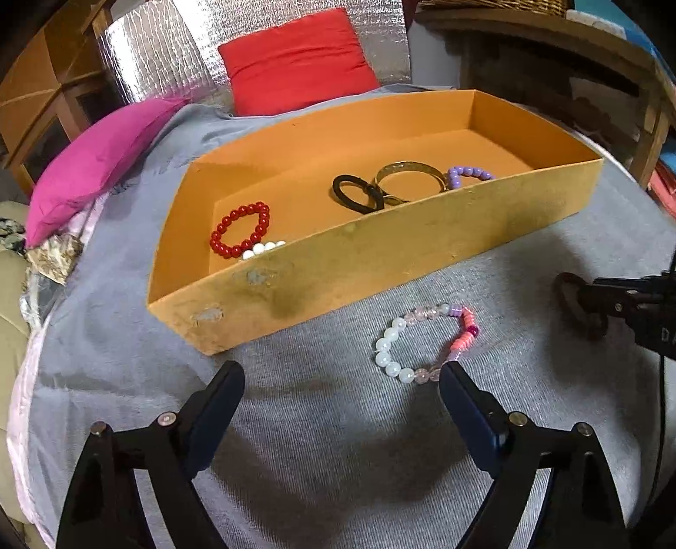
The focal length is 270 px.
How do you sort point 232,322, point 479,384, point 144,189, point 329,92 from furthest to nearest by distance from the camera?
point 329,92, point 144,189, point 232,322, point 479,384

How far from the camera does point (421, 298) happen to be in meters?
0.155

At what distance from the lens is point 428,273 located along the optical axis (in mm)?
164

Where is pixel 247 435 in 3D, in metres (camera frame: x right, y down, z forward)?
(-0.051, 0.088, 0.123)

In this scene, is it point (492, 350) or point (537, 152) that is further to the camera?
point (537, 152)

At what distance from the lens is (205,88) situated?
0.663 m

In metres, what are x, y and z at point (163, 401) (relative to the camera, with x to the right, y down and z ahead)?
(-0.123, 0.086, 0.142)

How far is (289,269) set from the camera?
0.415 ft

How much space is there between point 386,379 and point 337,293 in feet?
0.178

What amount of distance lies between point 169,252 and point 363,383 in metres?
0.151

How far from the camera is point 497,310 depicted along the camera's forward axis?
0.138m

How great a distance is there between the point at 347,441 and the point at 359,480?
22mm

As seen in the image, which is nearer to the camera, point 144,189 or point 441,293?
point 441,293

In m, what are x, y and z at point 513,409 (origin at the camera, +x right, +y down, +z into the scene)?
(0.091, 0.068, 0.102)

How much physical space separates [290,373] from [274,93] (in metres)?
0.705

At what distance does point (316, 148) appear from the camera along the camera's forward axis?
0.276 metres

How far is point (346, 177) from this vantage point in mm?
227

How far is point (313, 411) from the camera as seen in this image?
0.126 metres

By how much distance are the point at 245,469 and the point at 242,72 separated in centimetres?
87.3

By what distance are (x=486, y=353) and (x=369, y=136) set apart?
0.260 meters

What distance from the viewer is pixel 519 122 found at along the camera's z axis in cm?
21.9

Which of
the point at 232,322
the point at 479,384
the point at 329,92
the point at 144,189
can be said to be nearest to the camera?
the point at 479,384

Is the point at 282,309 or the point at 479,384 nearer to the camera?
the point at 479,384
